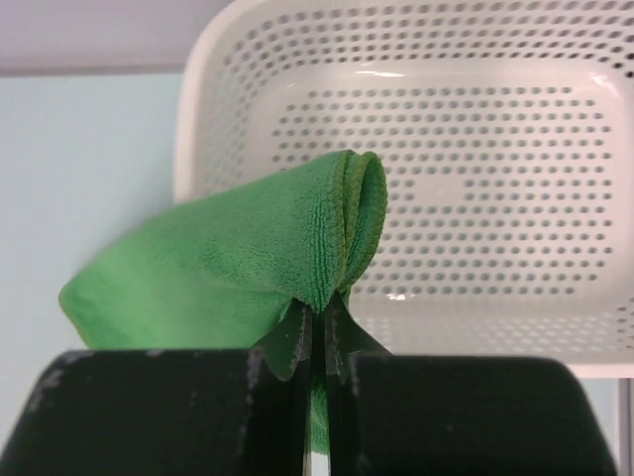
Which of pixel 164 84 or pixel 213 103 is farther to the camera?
pixel 164 84

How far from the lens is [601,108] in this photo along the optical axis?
31.8 centimetres

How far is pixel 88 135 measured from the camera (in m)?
0.36

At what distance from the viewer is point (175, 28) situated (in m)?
0.32

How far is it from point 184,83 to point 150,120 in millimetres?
111

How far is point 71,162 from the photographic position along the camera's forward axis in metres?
0.36

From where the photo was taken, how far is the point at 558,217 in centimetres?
31.4

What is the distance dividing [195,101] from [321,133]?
0.11m

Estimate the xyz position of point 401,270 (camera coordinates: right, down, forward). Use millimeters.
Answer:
(71, 40, 323)

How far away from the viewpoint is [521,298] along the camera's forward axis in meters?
0.31

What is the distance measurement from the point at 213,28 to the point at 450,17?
0.557ft

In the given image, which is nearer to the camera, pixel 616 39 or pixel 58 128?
pixel 616 39

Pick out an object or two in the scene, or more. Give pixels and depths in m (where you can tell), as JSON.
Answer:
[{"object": "green towel", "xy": [238, 263]}, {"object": "basket", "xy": [466, 178], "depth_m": 0.321}]

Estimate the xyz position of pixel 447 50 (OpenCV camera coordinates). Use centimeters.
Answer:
(10.6, -13.6, 31.9)

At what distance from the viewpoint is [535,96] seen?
325 mm

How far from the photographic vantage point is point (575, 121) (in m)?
0.32

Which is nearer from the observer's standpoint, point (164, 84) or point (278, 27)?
point (278, 27)

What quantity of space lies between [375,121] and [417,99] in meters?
0.04
